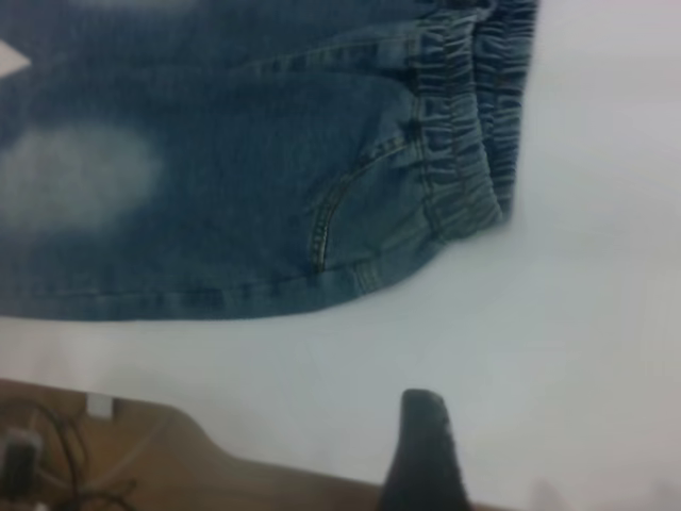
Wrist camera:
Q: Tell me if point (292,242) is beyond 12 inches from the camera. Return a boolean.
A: True
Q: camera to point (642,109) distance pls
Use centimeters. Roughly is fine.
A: 41 centimeters, roughly.
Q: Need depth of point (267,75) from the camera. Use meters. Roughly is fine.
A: Around 0.48 meters.
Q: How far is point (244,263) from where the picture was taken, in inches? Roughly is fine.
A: I'd say 17 inches.
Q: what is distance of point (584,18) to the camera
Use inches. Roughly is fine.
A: About 17 inches from the camera.
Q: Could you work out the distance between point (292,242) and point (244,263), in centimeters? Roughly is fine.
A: Roughly 4 centimeters.
